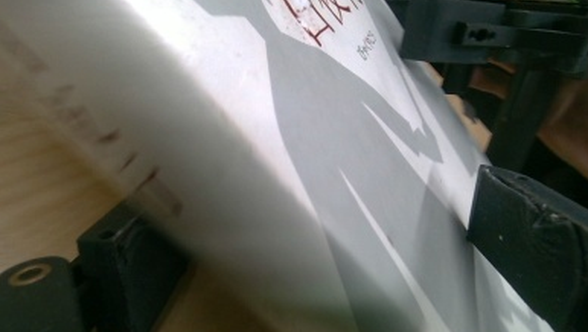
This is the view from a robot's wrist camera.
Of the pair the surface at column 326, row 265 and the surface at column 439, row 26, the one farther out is the surface at column 439, row 26.
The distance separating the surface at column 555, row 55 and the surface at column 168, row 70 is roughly 15.4 cm.
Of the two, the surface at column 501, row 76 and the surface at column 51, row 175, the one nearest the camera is the surface at column 51, row 175.
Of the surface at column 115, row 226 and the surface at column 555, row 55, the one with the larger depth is the surface at column 555, row 55.
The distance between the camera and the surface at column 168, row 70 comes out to 5.3 cm.
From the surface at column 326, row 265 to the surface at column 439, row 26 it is 11.1 cm.
